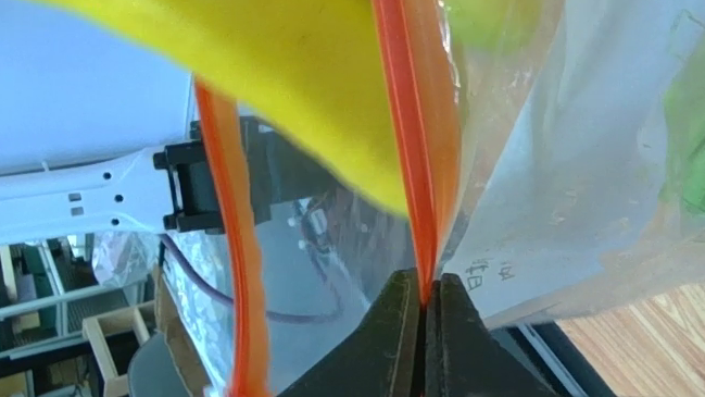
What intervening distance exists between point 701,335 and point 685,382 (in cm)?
3.1

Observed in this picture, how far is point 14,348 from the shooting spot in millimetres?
4423

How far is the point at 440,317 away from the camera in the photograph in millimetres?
112

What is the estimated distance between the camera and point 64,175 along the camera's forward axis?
530 mm

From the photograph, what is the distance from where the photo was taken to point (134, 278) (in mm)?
1125

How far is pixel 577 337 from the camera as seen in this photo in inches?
16.64

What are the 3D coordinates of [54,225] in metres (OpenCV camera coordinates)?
(-0.212, 0.020, 0.527)

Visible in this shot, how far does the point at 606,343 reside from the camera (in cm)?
40.5

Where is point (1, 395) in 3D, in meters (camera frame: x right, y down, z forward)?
(-2.128, 1.204, 4.485)

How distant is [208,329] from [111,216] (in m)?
0.48

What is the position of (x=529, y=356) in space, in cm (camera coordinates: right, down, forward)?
(12.2, 10.8, 47.1)

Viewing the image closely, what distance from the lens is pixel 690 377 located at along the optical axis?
35.7 cm

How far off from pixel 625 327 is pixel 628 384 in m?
0.04

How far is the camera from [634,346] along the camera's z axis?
1.270 feet

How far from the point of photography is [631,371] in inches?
15.43
